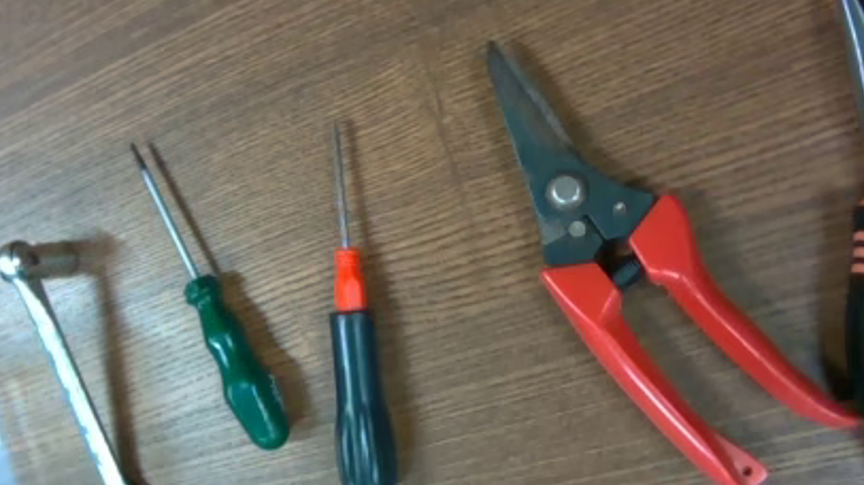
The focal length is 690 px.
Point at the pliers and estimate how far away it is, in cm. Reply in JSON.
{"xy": [616, 232], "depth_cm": 23.3}
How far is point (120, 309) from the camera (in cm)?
29.8
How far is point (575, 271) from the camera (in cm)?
23.5
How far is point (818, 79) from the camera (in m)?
0.226
